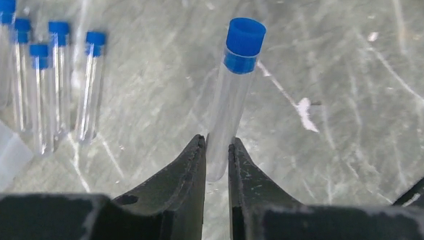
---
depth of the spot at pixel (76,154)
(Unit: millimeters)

About 253mm

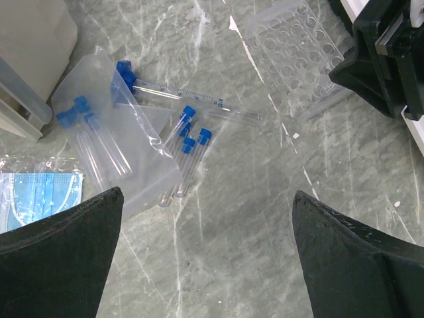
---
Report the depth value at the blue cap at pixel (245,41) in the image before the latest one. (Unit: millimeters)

About 103mm

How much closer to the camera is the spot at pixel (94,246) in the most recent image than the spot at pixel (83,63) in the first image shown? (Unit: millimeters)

123mm

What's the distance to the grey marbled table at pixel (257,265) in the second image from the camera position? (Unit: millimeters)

About 318mm

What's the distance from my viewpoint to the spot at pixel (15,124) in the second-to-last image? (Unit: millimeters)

About 245mm

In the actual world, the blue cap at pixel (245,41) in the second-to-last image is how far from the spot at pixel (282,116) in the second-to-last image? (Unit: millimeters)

About 160mm

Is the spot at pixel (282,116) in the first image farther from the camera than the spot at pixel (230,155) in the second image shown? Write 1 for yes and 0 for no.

0

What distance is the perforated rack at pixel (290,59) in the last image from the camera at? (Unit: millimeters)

About 357mm

